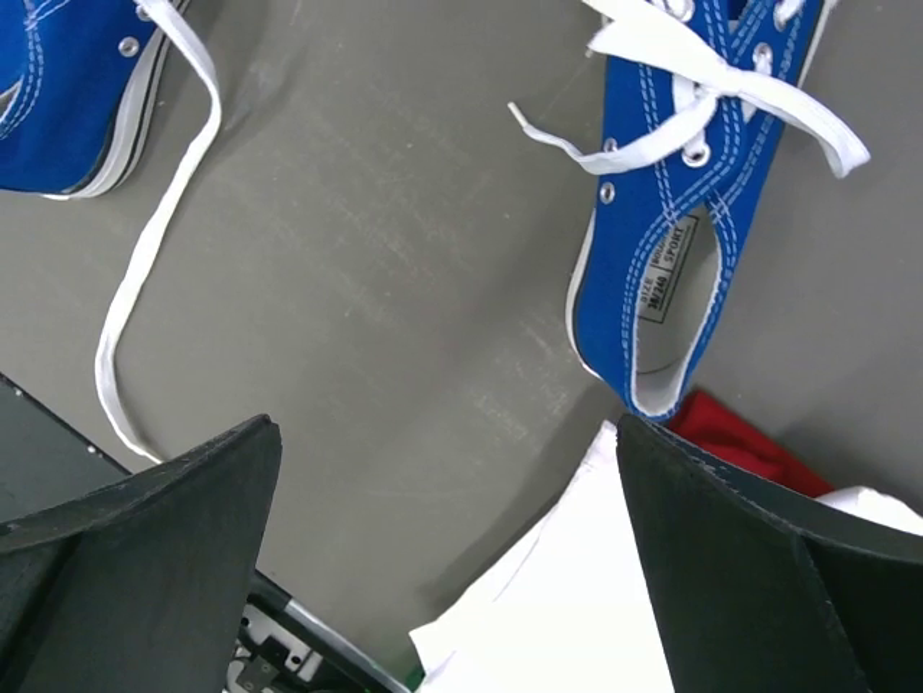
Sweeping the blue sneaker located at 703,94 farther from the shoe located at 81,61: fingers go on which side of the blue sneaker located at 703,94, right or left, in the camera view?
left

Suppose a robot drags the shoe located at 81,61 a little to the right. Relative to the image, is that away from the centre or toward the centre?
toward the centre

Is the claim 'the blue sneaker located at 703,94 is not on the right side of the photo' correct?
no

